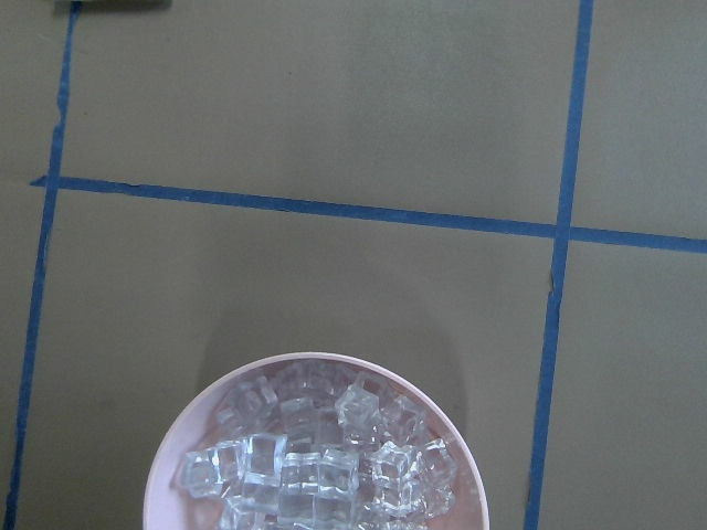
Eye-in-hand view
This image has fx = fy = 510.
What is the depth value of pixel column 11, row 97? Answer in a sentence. The camera sees pixel column 11, row 97 at a depth of 0.419 meters.
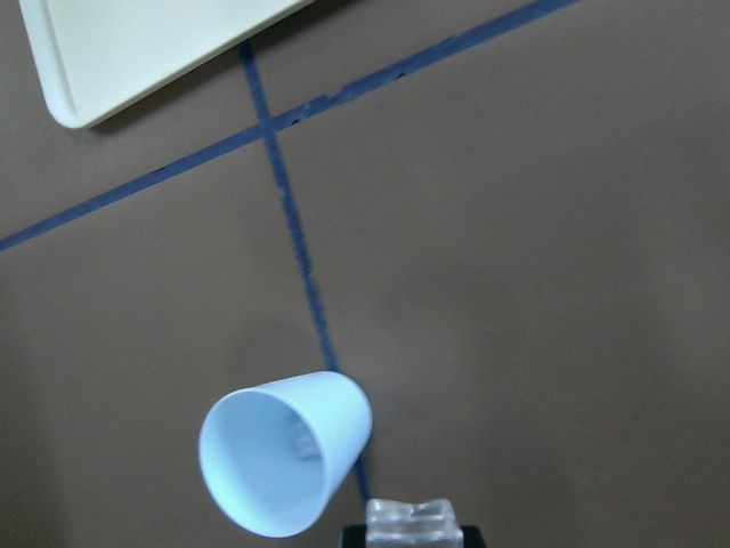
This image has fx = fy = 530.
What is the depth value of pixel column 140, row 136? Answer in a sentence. The camera sees pixel column 140, row 136 at a depth of 0.394 meters.
